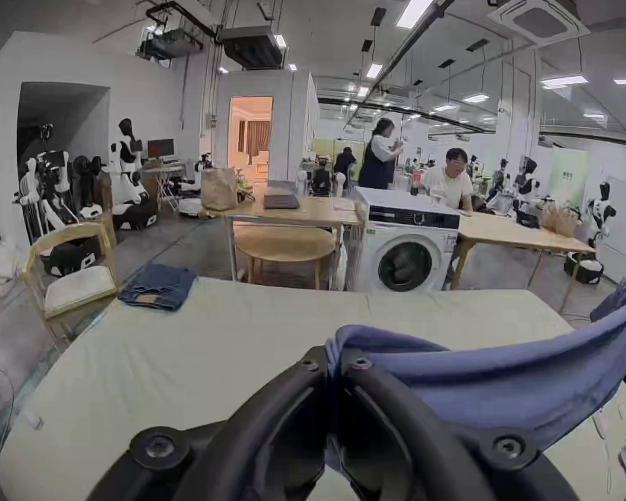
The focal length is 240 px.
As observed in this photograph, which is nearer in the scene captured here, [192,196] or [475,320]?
[475,320]

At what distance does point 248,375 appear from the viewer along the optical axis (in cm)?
56.6

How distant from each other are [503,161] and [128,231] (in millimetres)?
6966

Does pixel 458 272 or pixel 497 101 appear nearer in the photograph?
pixel 458 272

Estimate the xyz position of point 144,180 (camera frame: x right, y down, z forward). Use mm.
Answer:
(-2944, -1169, 3466)

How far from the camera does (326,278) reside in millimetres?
1826

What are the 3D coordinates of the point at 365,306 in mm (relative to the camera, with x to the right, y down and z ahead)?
(198, 216, 894)

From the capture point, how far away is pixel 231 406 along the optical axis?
0.47 m

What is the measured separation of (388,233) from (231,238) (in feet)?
3.55

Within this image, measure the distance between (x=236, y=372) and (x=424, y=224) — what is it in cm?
118.1

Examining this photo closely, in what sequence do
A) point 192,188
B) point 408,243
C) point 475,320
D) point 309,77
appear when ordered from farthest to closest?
1. point 309,77
2. point 192,188
3. point 408,243
4. point 475,320

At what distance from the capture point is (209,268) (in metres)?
2.17

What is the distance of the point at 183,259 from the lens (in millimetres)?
2299

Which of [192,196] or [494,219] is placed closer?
[494,219]

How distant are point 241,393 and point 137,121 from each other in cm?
532.7

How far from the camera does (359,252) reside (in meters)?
1.41

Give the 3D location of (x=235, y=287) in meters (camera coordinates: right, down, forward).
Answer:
(-0.312, 0.150, 0.942)

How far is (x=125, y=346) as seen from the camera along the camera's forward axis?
0.56m

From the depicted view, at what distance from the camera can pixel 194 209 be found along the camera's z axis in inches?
132.06

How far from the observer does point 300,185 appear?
2618 mm

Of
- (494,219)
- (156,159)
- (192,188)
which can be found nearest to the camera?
(494,219)

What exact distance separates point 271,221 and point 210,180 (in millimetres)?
433

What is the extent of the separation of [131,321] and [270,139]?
579.6 centimetres
